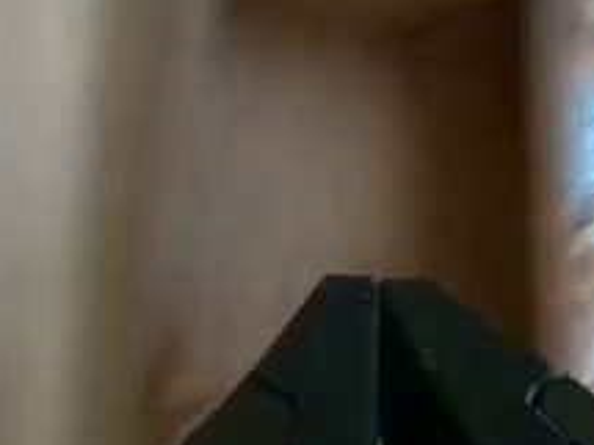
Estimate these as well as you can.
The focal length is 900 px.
Depth-wise, the surface at (462,346) or the surface at (147,106): which comes first?
Answer:
the surface at (462,346)
Depth-wise, the surface at (103,40) or the surface at (545,418): which comes first?
Answer:
the surface at (545,418)
Report the depth value at the surface at (89,338).
Answer:
around 6.7 in
From this vantage point, how far off is the surface at (111,443)?
Answer:
around 6.6 in
